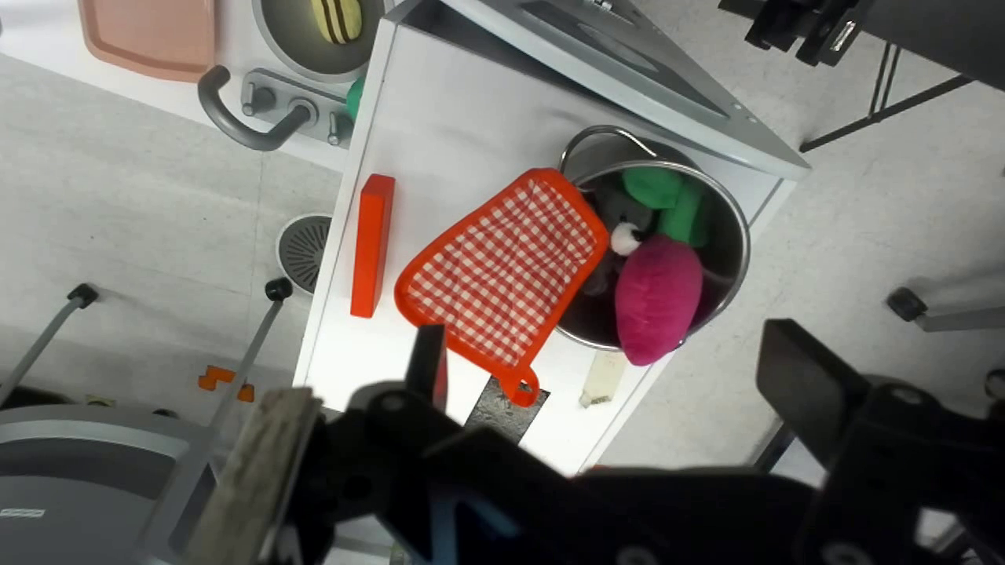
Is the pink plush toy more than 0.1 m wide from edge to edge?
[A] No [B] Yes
A
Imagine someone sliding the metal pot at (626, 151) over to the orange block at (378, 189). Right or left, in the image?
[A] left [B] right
A
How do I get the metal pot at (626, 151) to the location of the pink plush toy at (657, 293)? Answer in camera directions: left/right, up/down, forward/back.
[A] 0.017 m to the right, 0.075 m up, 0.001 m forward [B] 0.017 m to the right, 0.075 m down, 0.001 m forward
B
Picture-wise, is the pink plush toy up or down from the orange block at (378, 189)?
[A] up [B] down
B
